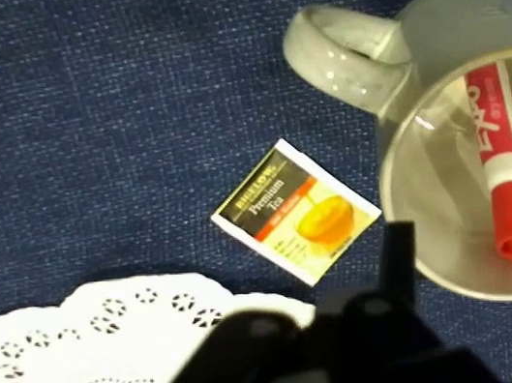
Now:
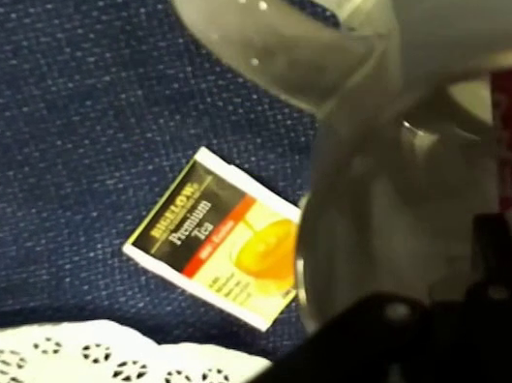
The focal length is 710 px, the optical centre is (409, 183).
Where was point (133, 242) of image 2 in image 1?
[220, 212]
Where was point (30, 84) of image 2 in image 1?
[159, 89]
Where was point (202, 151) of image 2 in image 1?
[280, 141]
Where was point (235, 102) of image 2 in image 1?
[307, 105]
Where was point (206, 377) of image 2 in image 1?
hidden
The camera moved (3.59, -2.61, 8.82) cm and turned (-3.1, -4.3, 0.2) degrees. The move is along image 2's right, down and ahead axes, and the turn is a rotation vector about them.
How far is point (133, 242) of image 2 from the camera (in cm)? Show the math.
In image 1: (220, 212)
Lens distortion: small
Without the rotation = (220, 212) rotated by (3.1, 4.3, -0.2) degrees = (276, 174)
Disparity in x = 276 - 133 = 143 px
Pixels from centre = 276 - 409 = -133 px
Depth = (focal length × move right - pixels from centre × move ahead) / disparity = (710 × 3.59 - (-133) × 8.82) / 143 = (2548.9 - (-1173.06)) / 143 = 3721.96 / 143 = 26.0 cm
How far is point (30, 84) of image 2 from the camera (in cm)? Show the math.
In image 1: (159, 89)
Lens distortion: small
Without the rotation = (159, 89) rotated by (3.1, 4.3, -0.2) degrees = (215, 53)
Disparity in x = 215 - 30 = 185 px
Pixels from centre = 215 - 409 = -194 px
Depth = (focal length × move right - pixels from centre × move ahead) / disparity = (710 × 3.59 - (-194) × 8.82) / 185 = (2548.9 - (-1711.08)) / 185 = 4259.98 / 185 = 23.0 cm
